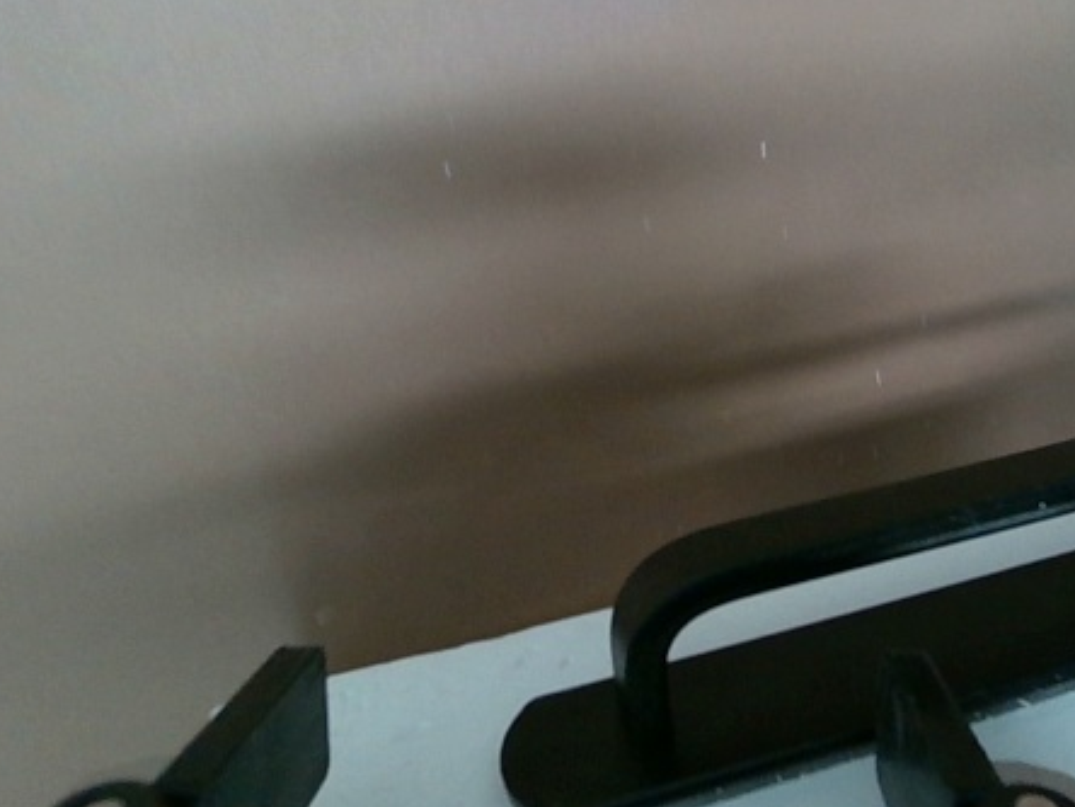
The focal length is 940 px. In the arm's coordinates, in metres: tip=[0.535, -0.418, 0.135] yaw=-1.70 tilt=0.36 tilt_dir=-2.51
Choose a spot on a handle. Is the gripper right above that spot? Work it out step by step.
Handle: at (720, 565)
Spot straight below the gripper: (519, 371)
Offset right in the picture ≈ 0.026 m
Offset up in the picture ≈ 0.006 m (measured parallel to the ground, though from here the point appears below the landing spot)
Picture right, in the arm's axes = (cos(yaw), sin(yaw)) = (cos(-1.70), sin(-1.70)) = (-0.129, -0.992)
Picture up, in the arm's axes = (-sin(yaw), cos(yaw)) = (0.992, -0.129)
Move = offset right * picture right + offset up * picture up = 0.026 * (-0.129, -0.992) + 0.006 * (0.992, -0.129) = (0.003, -0.027) m
Target = tip + move = (0.535, -0.418) + (0.003, -0.027) = (0.538, -0.445) m
Distance to move = sqrt(0.003^2 + (-0.027)^2) = 0.027 m
Lined up (within 0.02 m)? 0.027 >= 0.02, so no
